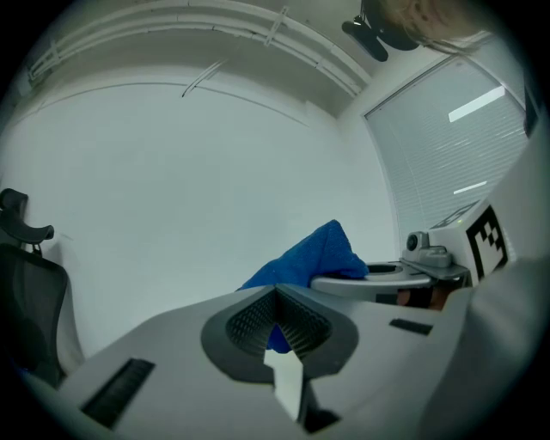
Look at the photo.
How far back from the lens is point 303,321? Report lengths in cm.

Seen from the camera, point 303,321 lies at a depth of 6.8 cm.

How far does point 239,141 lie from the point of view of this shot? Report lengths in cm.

The range from the camera to point 239,141 is 61.0 cm.

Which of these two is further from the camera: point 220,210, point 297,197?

Measured from the camera, the farther of point 220,210 and point 297,197 is point 297,197.

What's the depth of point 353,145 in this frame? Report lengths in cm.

From the viewpoint of this photo, point 353,145 is 95.6 cm away.

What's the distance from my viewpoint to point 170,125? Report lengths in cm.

The distance between the lens and point 170,125 is 46.4 cm.

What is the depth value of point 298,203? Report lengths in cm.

From the viewpoint of this photo, point 298,203 is 68.5 cm away.

